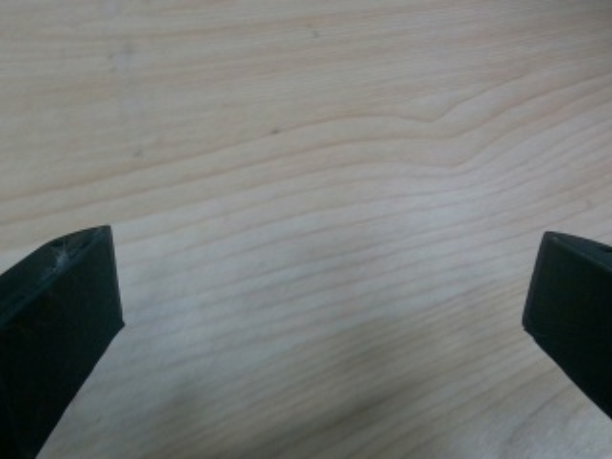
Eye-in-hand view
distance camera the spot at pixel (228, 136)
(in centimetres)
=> Around 16.5 cm.
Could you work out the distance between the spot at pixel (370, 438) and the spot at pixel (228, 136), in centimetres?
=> 11.8 cm
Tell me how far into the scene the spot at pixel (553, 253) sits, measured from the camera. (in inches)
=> 3.4 in, roughly.
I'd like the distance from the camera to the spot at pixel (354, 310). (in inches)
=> 5.1 in, roughly.
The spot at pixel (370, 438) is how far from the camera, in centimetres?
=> Roughly 11.1 cm.
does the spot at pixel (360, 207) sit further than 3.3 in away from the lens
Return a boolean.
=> True
